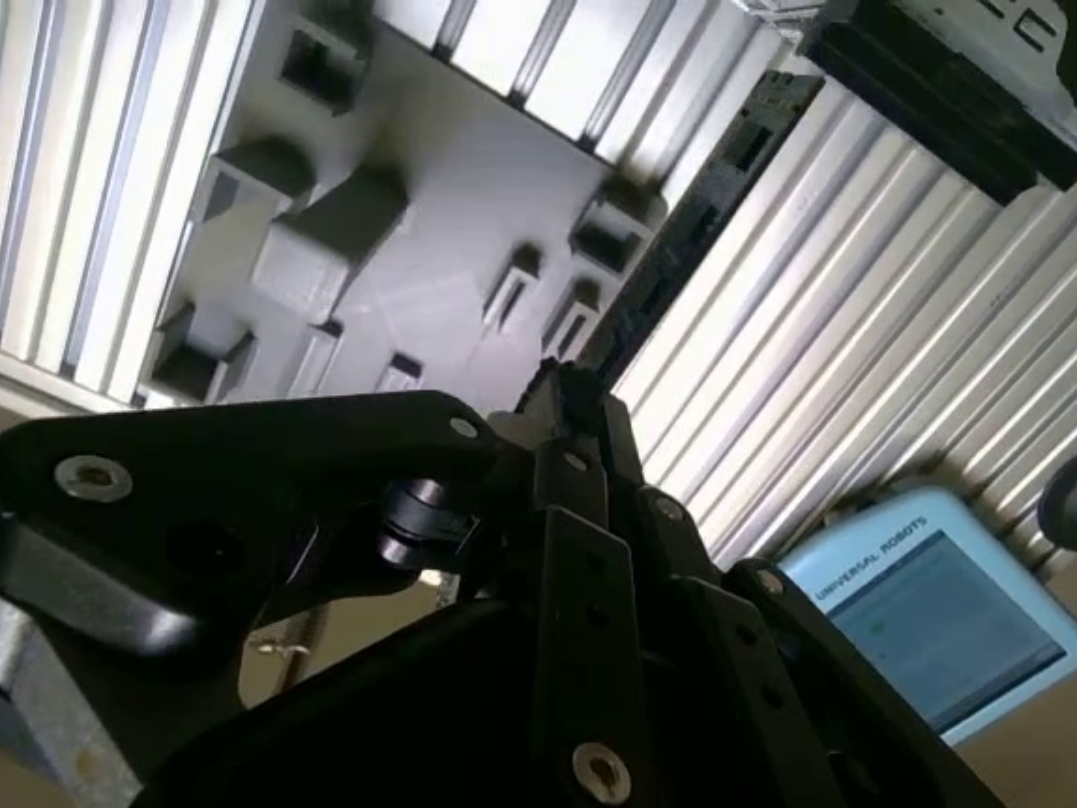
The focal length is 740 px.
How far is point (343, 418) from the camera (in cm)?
9.7
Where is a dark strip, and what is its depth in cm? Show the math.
Location: (697, 209)
Edges: (597, 373), (794, 77)
Span in the image = sqrt((794 - 597)**2 + (373 - 77)**2) = 356 px
Actual span ~ 7.3 cm
Depth = focal length * actual span / span in the image = 740 * 7.3 / 356 = 15.2 cm
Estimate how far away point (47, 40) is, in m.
0.335
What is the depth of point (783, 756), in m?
0.072
